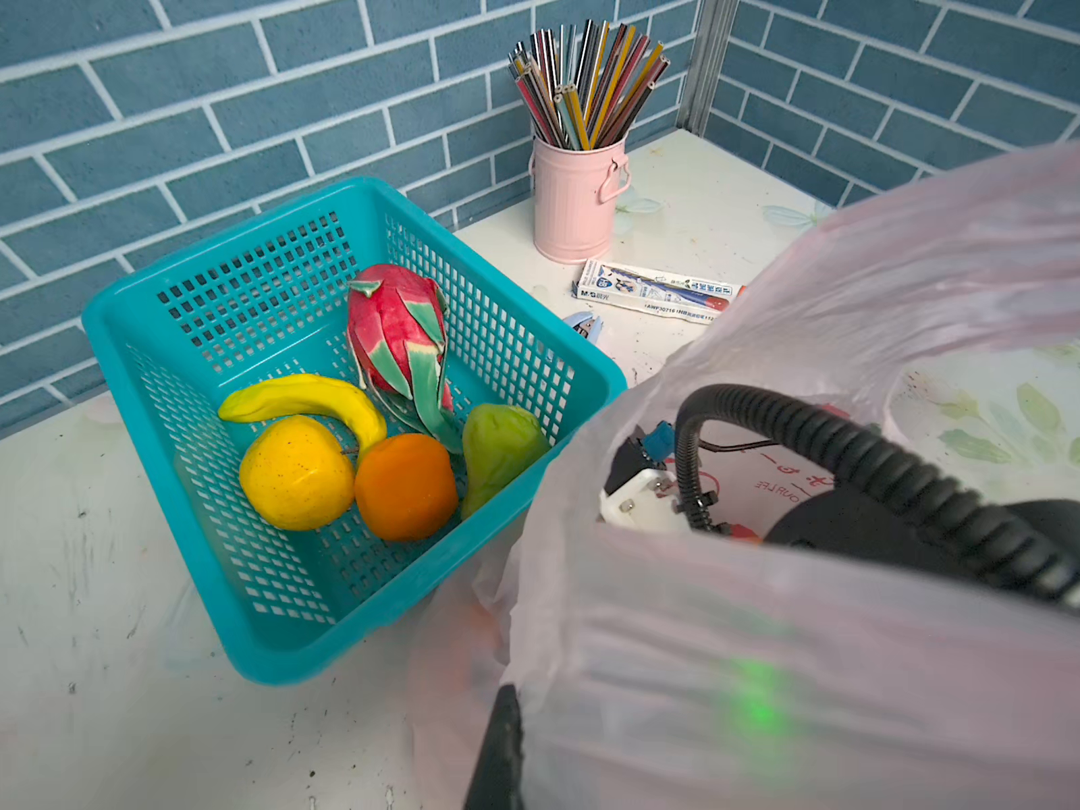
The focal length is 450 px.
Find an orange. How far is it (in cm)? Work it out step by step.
Position in the image: (408, 499)
Edges: (393, 437), (416, 540)
Apparent size = √((416 − 393)² + (540 − 437)²) = 106 px
Actual size ≈ 7.1 cm
Depth = focal length × actual size / apparent size = 450 × 7.1 / 106 = 30.1 cm
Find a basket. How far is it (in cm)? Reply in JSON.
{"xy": [232, 316], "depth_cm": 41.4}
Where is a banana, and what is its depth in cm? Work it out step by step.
Position in the image: (290, 395)
Edges: (243, 389), (386, 428)
Apparent size = √((386 − 243)² + (428 − 389)²) = 148 px
Actual size ≈ 13.3 cm
Depth = focal length × actual size / apparent size = 450 × 13.3 / 148 = 40.4 cm
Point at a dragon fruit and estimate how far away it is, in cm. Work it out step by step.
Position in the image: (394, 299)
Edges: (357, 366), (444, 356)
Apparent size = √((444 − 357)² + (366 − 356)²) = 88 px
Actual size ≈ 7.5 cm
Depth = focal length × actual size / apparent size = 450 × 7.5 / 88 = 38.4 cm
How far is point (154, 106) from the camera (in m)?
0.36
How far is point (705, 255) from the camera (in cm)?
52.7
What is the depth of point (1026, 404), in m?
0.41
